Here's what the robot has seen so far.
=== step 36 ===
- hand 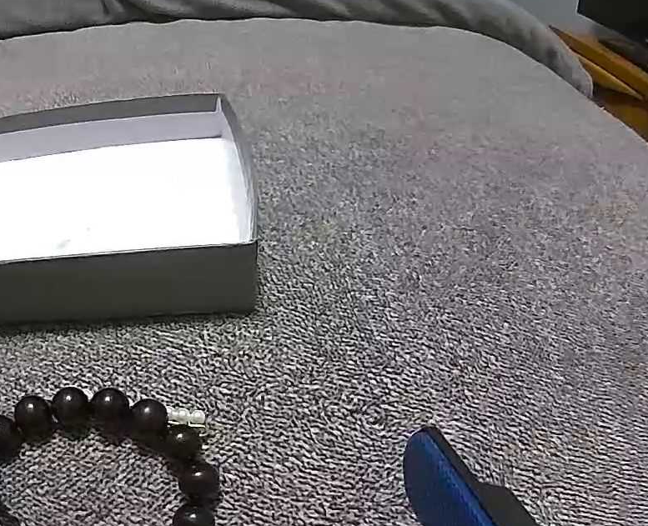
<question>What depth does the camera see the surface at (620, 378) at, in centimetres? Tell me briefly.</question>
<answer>Close to 23.0 cm.</answer>
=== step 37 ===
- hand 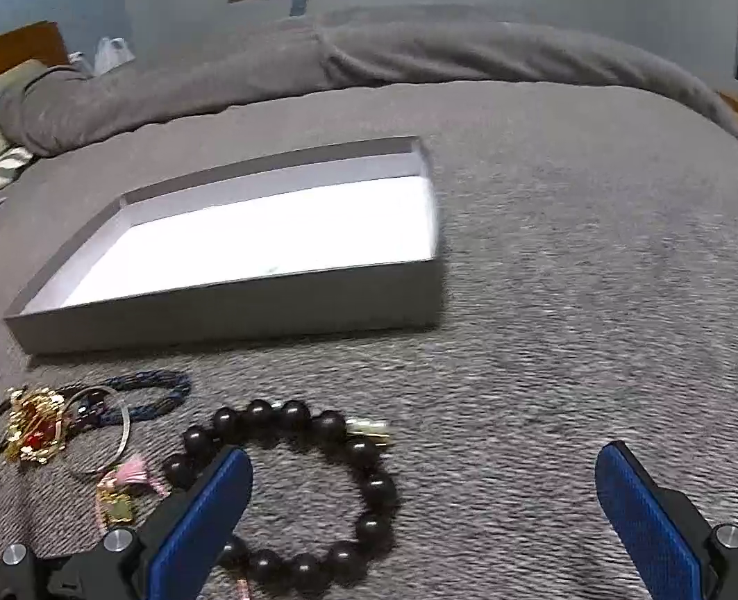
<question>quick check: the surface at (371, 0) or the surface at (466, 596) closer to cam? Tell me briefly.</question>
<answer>I'd say the surface at (466, 596).</answer>
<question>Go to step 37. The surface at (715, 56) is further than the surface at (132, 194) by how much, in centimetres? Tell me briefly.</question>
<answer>81.0 cm, approximately.</answer>
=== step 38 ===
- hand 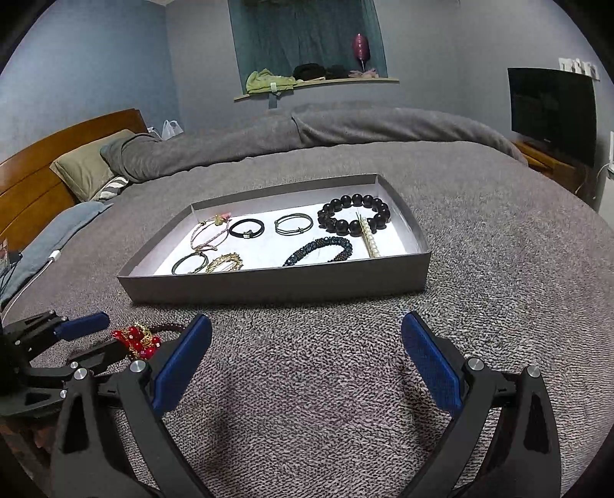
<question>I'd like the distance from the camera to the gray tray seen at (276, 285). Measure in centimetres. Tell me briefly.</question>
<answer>I'd say 16.8 cm.</answer>
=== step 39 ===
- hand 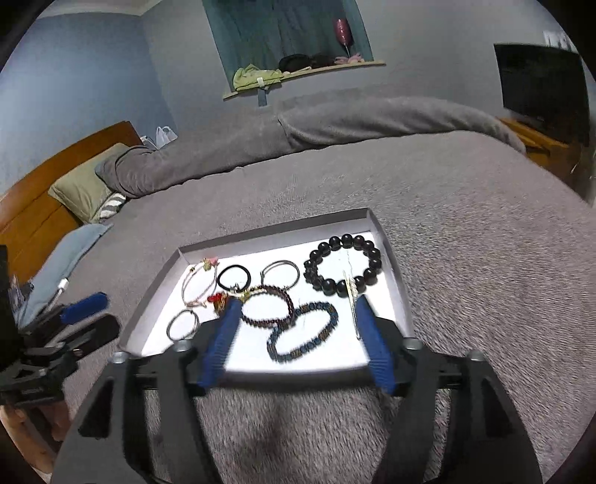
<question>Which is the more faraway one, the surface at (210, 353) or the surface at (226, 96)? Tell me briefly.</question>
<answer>The surface at (226, 96) is further away.</answer>
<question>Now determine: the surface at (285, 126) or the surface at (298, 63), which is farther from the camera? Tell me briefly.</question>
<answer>The farther one is the surface at (298, 63).</answer>
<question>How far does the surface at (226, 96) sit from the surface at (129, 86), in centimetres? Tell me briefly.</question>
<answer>About 103.6 cm.</answer>
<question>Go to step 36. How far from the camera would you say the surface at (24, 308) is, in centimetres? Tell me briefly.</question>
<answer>Looks like 19.5 cm.</answer>
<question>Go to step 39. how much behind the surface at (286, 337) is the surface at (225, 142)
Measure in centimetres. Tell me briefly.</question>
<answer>57.0 cm more distance.</answer>
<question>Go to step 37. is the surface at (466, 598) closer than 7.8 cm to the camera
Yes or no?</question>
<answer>no</answer>
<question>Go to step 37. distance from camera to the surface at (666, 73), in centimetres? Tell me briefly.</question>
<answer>Roughly 57.5 cm.</answer>
